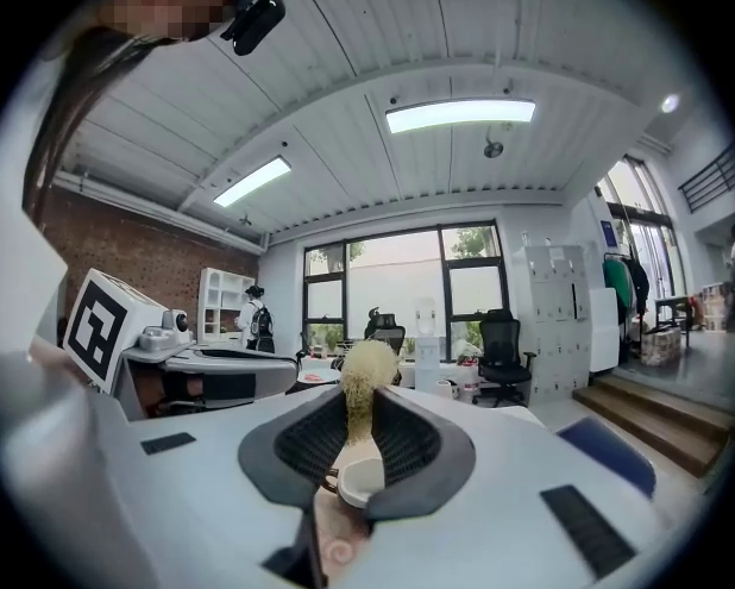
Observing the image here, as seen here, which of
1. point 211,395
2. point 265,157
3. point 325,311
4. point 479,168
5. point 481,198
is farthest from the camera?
point 325,311

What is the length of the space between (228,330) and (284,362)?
3.484 metres

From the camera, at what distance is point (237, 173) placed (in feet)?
5.441

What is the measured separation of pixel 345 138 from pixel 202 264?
289.2 centimetres

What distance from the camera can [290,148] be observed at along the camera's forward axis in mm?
1505

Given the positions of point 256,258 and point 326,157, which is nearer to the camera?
point 326,157

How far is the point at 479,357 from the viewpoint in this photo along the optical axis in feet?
6.081

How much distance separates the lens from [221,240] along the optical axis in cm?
253.1

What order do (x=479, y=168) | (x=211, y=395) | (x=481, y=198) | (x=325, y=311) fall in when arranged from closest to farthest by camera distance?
(x=211, y=395) < (x=479, y=168) < (x=481, y=198) < (x=325, y=311)

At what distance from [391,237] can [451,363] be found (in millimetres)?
2196

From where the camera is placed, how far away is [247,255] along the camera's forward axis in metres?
3.242

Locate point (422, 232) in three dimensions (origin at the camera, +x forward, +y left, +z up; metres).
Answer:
(2.806, -0.909, 1.016)

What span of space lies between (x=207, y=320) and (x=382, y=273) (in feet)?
9.806

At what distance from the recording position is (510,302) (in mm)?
2129

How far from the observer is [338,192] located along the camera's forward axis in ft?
7.663

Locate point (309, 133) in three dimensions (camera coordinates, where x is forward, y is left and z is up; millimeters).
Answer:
(1376, 555, 1584)

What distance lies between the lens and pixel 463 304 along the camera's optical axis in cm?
248.9

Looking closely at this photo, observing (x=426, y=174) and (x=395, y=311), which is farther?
(x=395, y=311)

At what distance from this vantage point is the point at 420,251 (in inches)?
109.93

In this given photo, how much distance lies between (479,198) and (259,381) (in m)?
3.049

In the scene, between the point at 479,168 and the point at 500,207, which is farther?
the point at 500,207

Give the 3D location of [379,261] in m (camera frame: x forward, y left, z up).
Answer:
(2.993, -0.210, 0.561)

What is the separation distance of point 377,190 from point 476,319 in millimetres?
2335
